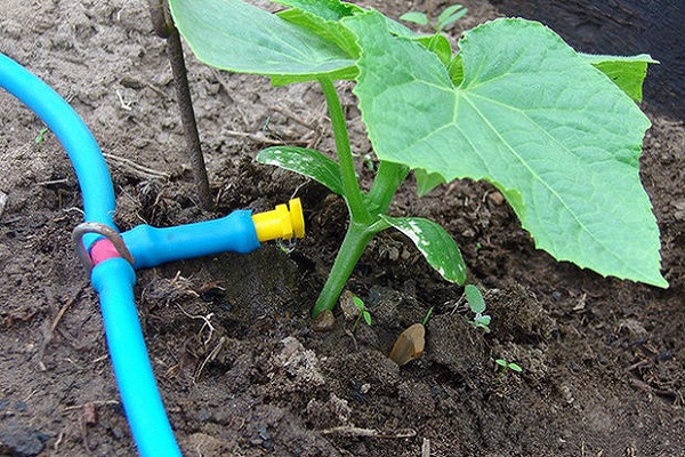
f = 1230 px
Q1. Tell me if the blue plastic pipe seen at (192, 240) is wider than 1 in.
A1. No.

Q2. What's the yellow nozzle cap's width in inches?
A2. 0.6 in.

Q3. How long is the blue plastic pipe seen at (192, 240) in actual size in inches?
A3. 2.1 in.

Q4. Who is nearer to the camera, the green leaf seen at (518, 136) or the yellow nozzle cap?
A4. The green leaf.

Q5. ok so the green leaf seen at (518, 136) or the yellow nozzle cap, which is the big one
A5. The green leaf.

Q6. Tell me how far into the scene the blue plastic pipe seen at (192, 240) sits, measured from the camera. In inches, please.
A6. 19.8 in.

